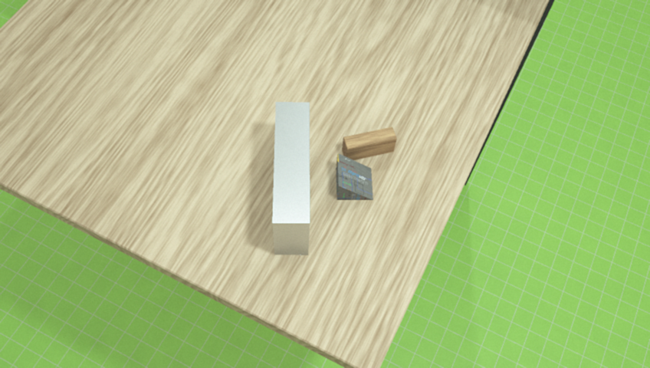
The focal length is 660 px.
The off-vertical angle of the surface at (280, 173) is 90°.
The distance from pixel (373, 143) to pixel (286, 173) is 0.172 m.
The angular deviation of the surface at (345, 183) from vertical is 51°.
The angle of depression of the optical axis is 61°.
